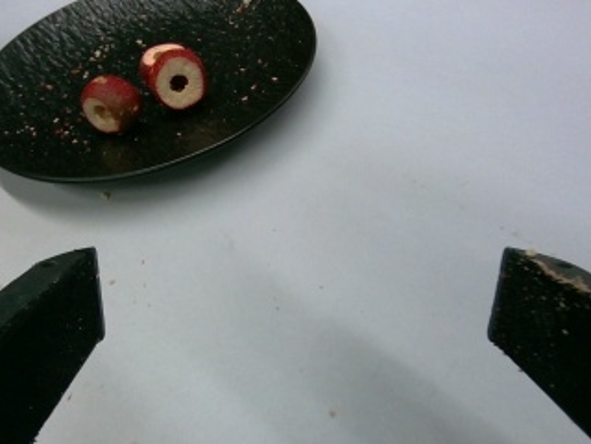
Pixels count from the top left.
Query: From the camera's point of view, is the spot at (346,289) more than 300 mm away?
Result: no
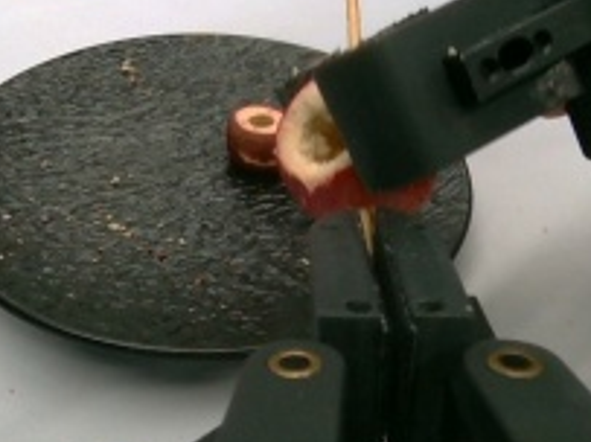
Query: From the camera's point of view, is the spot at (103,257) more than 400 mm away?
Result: no
